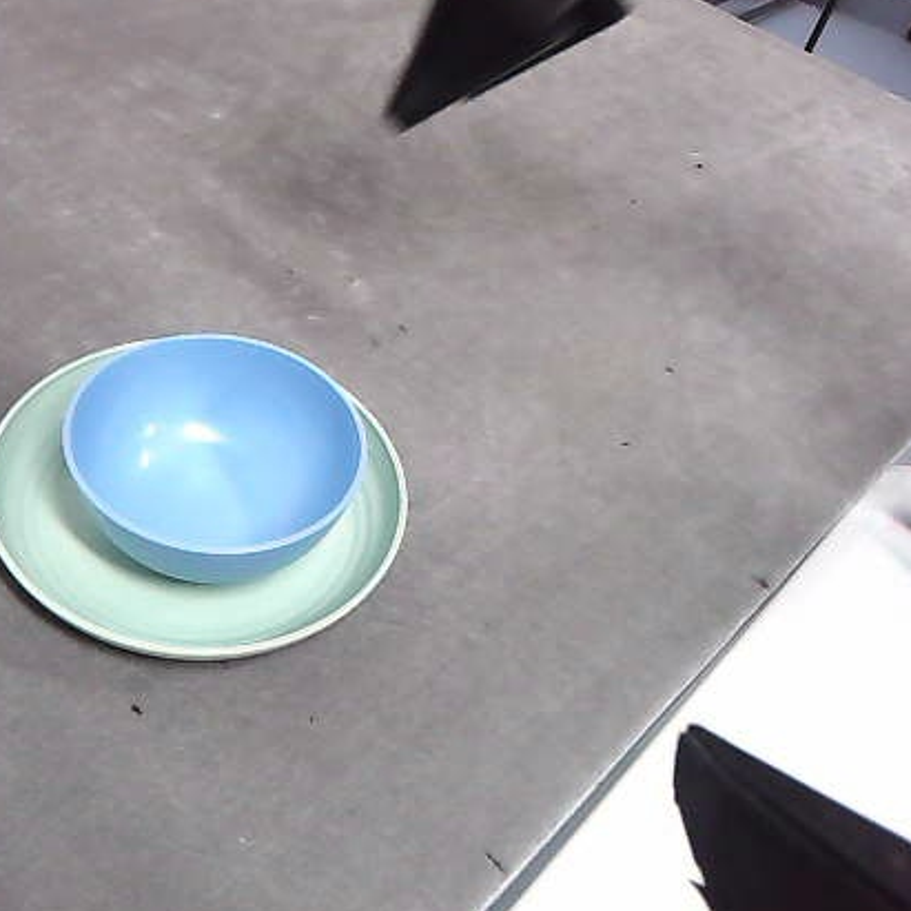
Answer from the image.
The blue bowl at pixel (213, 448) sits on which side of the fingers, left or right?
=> left
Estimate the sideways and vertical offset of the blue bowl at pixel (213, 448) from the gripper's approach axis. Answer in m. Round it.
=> 0.05m to the left, 0.08m down
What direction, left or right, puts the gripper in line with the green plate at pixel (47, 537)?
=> left
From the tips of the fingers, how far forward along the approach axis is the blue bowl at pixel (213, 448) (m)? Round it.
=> 0.39m
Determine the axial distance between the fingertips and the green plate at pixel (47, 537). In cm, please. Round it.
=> 33cm
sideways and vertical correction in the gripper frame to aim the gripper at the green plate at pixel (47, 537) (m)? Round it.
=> 0.12m to the left, 0.10m down
